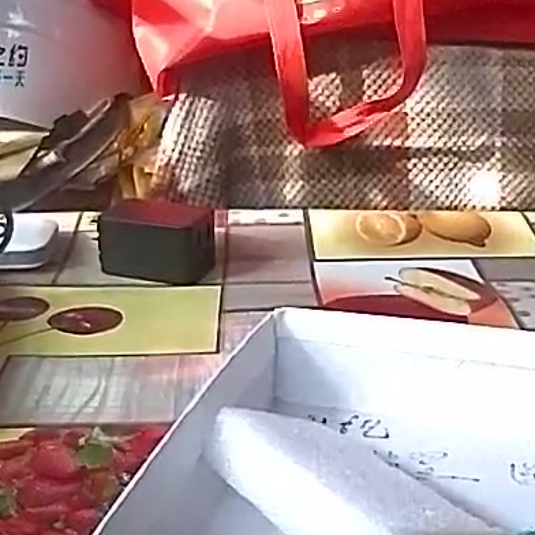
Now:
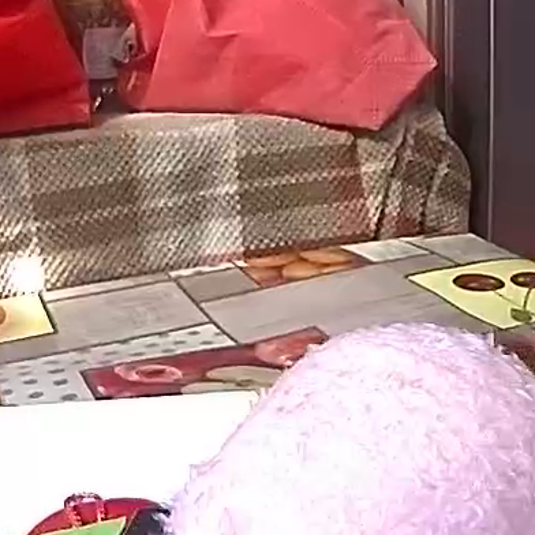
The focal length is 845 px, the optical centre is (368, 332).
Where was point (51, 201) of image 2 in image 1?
[521, 118]
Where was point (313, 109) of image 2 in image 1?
out of view
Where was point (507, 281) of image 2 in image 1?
out of view
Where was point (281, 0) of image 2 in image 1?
out of view
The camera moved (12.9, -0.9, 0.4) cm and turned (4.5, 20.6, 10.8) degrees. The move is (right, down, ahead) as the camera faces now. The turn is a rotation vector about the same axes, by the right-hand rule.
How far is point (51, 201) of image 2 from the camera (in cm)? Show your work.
Same point in image 1: (521, 118)
Lens distortion: too large to triangulate
Estimated depth ≈ 72.2 cm
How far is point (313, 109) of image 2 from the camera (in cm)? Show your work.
Same point in image 1: out of view, so can't triangulate
Estimated depth ≈ 77.9 cm
